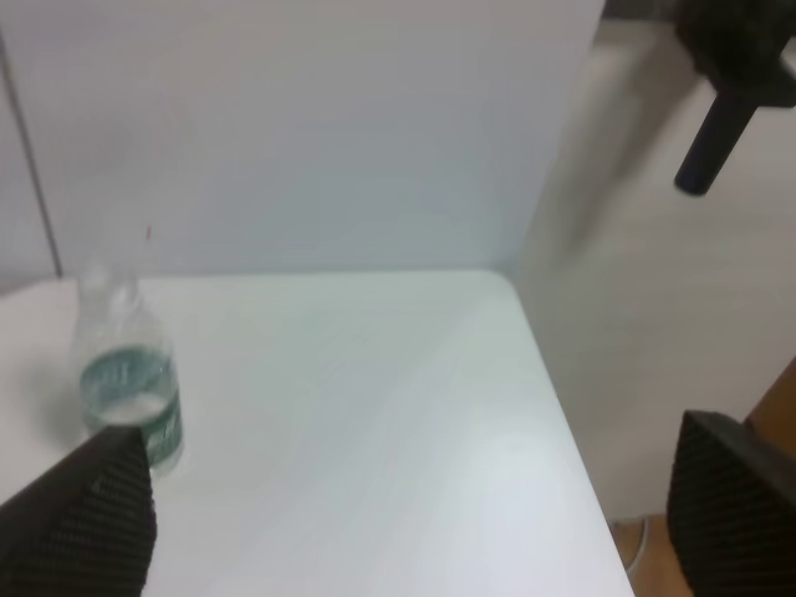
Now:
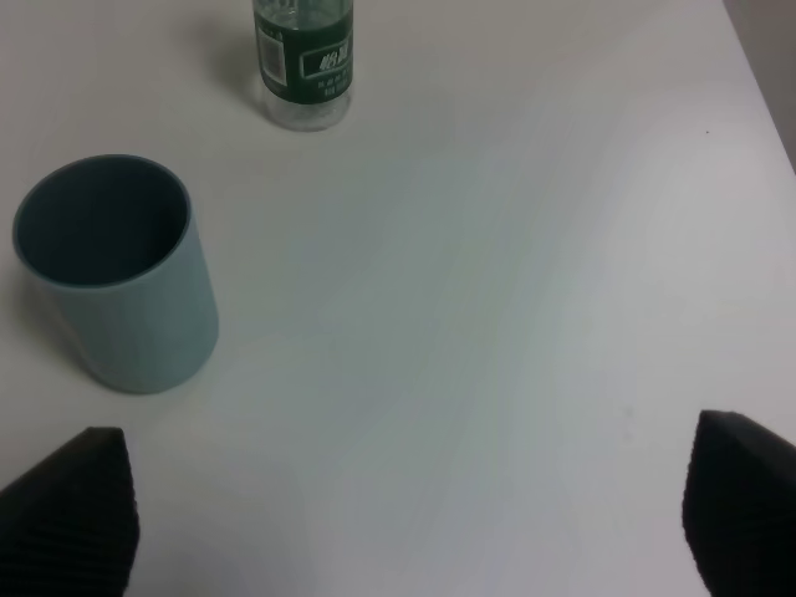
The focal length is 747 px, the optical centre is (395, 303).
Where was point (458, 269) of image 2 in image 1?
out of view
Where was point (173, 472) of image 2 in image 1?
out of view
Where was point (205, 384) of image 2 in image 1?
out of view
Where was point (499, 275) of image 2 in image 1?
out of view
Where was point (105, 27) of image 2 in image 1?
out of view
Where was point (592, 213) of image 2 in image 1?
[431, 566]
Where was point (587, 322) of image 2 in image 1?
out of view
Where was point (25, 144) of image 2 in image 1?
out of view
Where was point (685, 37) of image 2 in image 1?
[499, 358]
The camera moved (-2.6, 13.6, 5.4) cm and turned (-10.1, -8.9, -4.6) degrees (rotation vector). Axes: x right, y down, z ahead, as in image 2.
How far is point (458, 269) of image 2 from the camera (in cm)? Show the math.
In image 1: out of view, so can't triangulate
Estimated depth ≈ 40.2 cm
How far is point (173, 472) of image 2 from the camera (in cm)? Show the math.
In image 1: out of view, so can't triangulate
Estimated depth ≈ 33.2 cm
